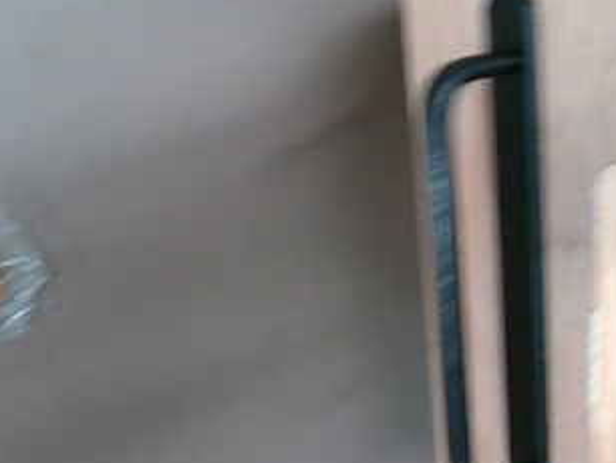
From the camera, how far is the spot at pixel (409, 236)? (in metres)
0.523 m from the camera.
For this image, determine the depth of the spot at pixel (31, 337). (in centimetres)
Around 45.0 cm.
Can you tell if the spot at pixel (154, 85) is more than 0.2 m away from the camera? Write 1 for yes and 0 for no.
1
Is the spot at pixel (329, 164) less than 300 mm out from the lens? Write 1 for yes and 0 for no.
0
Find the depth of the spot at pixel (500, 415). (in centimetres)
About 29.9 cm from the camera.
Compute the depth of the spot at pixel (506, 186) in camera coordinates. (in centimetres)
Somewhere near 26.6 cm.
